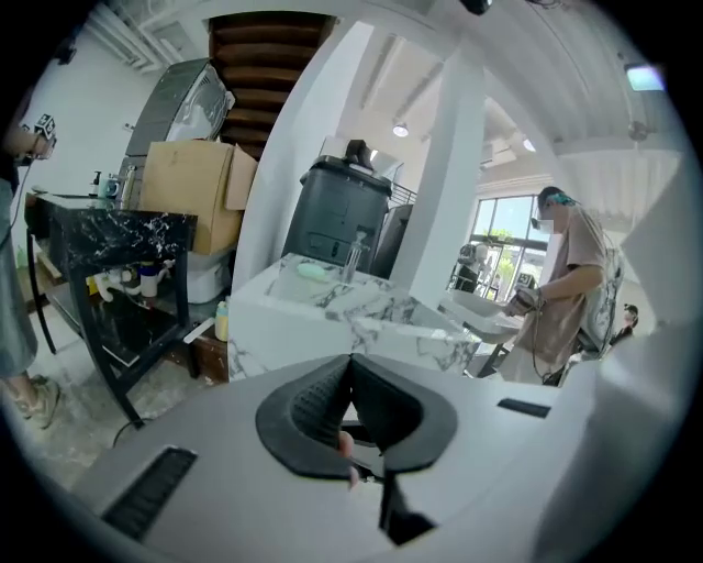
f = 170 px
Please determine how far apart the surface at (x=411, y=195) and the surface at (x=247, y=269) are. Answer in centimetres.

658.5 centimeters

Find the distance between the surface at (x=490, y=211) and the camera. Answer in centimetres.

495.5 centimeters

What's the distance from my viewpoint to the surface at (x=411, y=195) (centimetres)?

577.5 centimeters

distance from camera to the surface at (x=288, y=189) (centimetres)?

102.4 centimeters

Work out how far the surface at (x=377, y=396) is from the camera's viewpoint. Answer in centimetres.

7.6 centimeters

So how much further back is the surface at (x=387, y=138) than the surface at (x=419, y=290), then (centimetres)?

380.0 centimeters

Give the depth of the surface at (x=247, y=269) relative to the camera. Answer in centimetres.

77.8 centimeters

